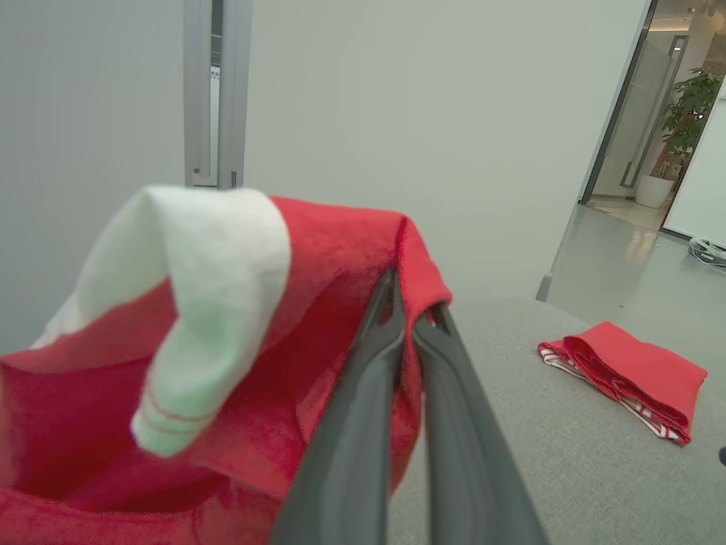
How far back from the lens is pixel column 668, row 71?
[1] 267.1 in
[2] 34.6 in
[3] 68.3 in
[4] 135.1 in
4
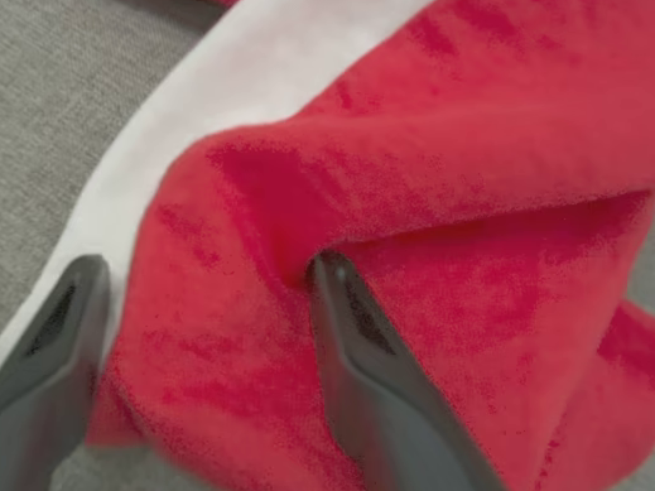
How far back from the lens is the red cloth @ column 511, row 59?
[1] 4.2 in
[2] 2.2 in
1
